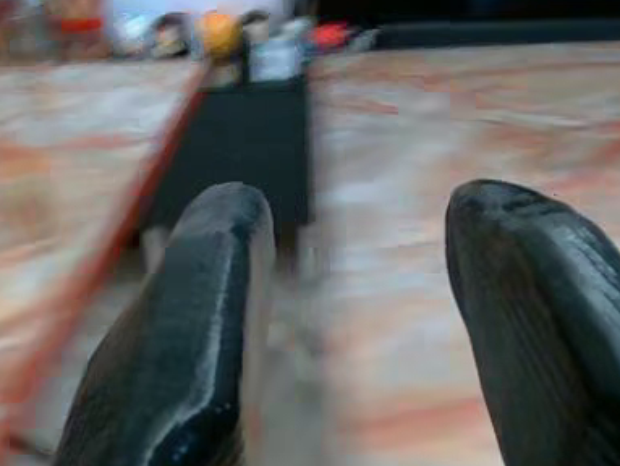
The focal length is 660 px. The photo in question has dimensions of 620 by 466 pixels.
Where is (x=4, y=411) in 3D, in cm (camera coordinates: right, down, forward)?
(-13.1, 7.7, 27.3)

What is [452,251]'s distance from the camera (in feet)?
0.335

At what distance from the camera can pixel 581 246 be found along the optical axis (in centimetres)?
6.9

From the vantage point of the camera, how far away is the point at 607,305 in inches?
2.46

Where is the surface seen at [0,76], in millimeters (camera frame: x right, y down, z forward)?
(-447, -225, 944)

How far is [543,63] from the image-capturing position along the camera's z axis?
963mm

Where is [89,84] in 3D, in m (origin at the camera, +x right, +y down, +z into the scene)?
(-0.299, -0.200, 0.890)

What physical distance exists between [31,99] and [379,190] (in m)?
0.552

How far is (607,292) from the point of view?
64 millimetres

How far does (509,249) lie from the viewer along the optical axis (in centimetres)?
7.5

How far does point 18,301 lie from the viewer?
35.2 centimetres

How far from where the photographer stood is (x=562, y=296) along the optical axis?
6.4 centimetres

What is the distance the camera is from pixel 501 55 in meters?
1.025
